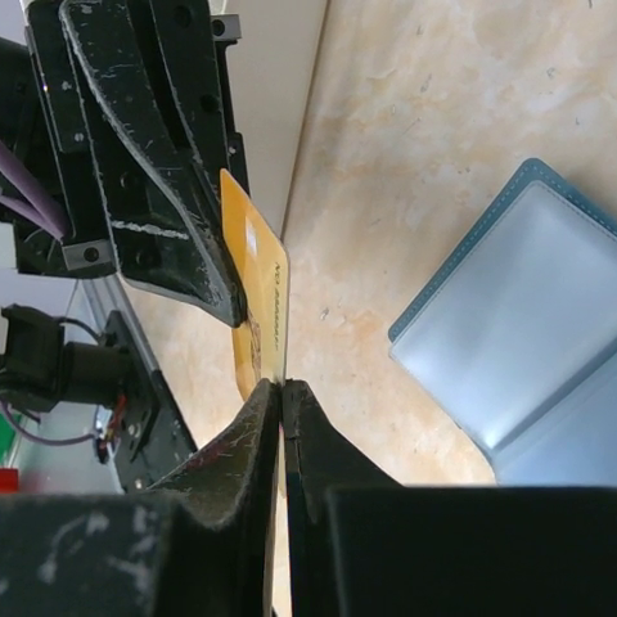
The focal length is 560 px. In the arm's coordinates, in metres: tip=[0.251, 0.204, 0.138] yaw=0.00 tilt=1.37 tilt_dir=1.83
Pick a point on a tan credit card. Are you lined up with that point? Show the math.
Tan credit card: at (241, 212)
Where the gripper would land if it went straight down: (524, 432)
Error right in the picture ≈ 0.003 m
Error up in the picture ≈ 0.046 m
Picture right, in the arm's axes = (cos(yaw), sin(yaw)) = (cos(0.00), sin(0.00)) = (1.000, 0.000)
Picture up, in the arm's axes = (-sin(yaw), cos(yaw)) = (0.000, 1.000)
Move = error right · picture right + error up · picture up = 0.003 · (1.000, 0.000) + 0.046 · (0.000, 1.000) = (0.003, 0.046) m
Goal = tip + move = (0.251, 0.204) + (0.003, 0.046) = (0.254, 0.250) m
Length of the move = √(0.003² + 0.046²) = 0.046 m
Lined up (within 0.02 m)? 0.046 ≥ 0.02, so no
